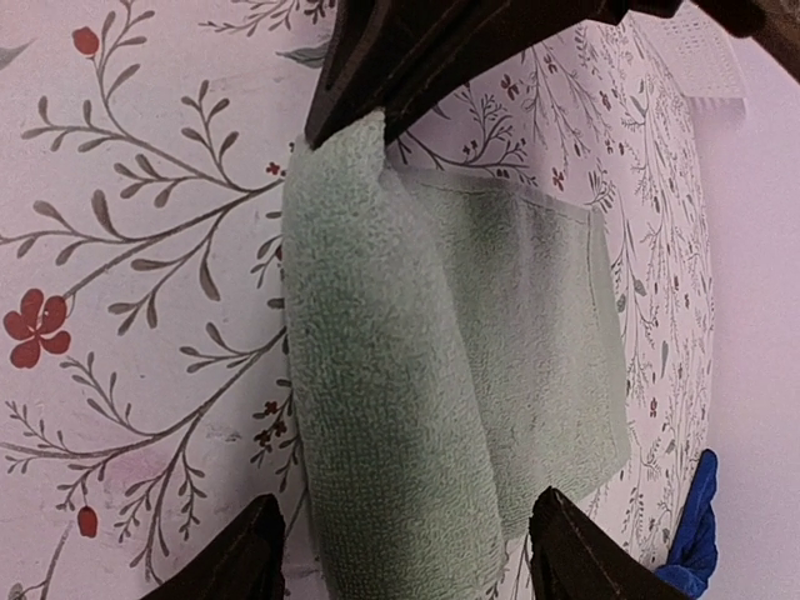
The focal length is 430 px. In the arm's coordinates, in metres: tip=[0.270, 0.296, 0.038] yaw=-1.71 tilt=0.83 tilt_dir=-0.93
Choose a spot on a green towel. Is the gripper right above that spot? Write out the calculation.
Green towel: pixel (456, 359)
Where the gripper would land: (407, 515)
Offset right in the image ≈ 0.010 m
Offset up in the image ≈ 0.038 m
Image right, in the arm's axes = (cos(yaw), sin(yaw)) = (cos(-1.71), sin(-1.71)) = (-0.139, -0.990)
Image up, in the arm's axes = (-sin(yaw), cos(yaw)) = (0.990, -0.139)
Move = offset right × image right + offset up × image up = 0.010 × (-0.139, -0.990) + 0.038 × (0.990, -0.139) = (0.036, -0.015) m
Goal = tip + move = (0.270, 0.296) + (0.036, -0.015) = (0.306, 0.281) m
Length of the move = √(0.036² + (-0.015)²) = 0.039 m
Lined up (within 0.02 m)? 0.039 ≥ 0.02, so no
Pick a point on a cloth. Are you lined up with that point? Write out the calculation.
Cloth: pixel (693, 556)
Where the gripper would land: (407, 515)
Offset right in the image ≈ 0.376 m
Offset up in the image ≈ -0.196 m
Image right, in the arm's axes = (cos(yaw), sin(yaw)) = (cos(-1.71), sin(-1.71)) = (-0.139, -0.990)
Image up, in the arm's axes = (-sin(yaw), cos(yaw)) = (0.990, -0.139)
Move = offset right × image right + offset up × image up = 0.376 × (-0.139, -0.990) + (-0.196) × (0.990, -0.139) = (-0.246, -0.345) m
Goal = tip + move = (0.270, 0.296) + (-0.246, -0.345) = (0.024, -0.049) m
Length of the move = √((-0.246)² + (-0.345)²) = 0.424 m
Lined up (within 0.02 m)? 0.424 ≥ 0.02, so no
